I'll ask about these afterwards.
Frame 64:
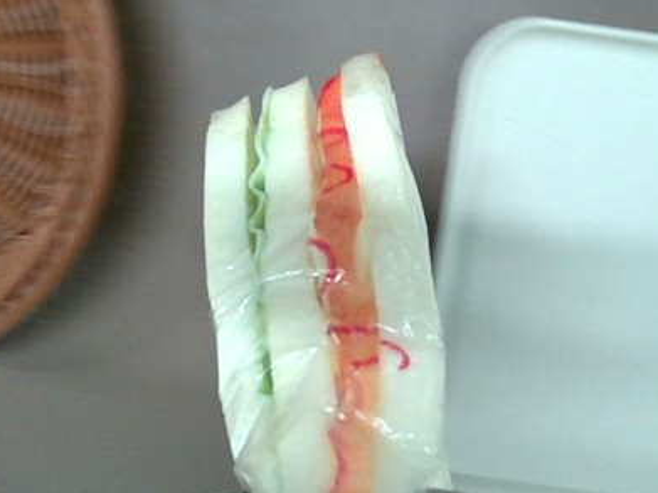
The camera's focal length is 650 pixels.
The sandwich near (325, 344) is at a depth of 0.125 metres.
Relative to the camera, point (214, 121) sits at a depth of 0.153 metres.
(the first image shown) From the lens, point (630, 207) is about 0.315 metres away.
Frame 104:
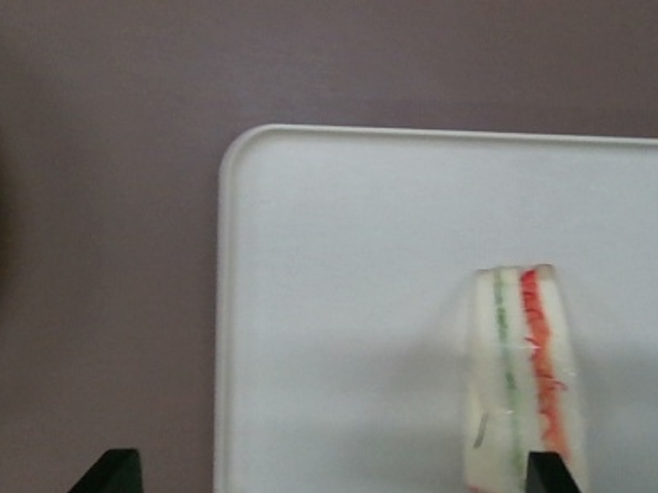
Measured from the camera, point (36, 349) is 0.442 metres away.
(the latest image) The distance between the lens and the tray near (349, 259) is 0.411 metres.
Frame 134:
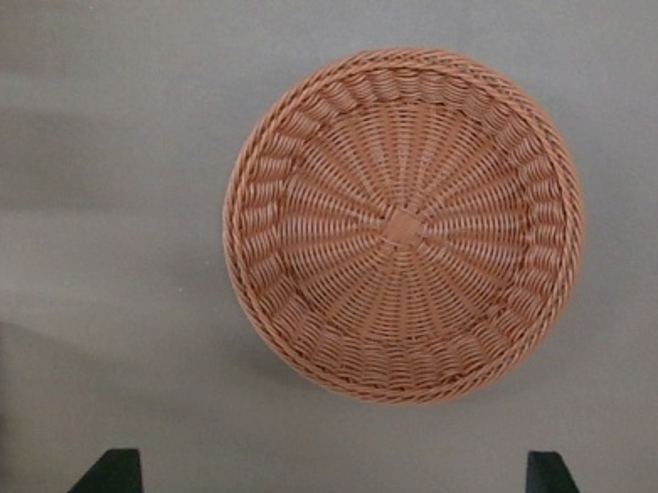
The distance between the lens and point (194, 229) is 0.598 metres.
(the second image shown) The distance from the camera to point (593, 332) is 0.394 metres.
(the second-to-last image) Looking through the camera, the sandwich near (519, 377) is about 0.381 metres away.
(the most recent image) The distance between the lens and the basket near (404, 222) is 0.566 metres.
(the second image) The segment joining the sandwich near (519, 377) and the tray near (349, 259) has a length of 0.126 metres.
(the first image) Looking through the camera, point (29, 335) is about 0.382 metres away.
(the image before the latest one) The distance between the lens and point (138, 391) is 0.435 metres.
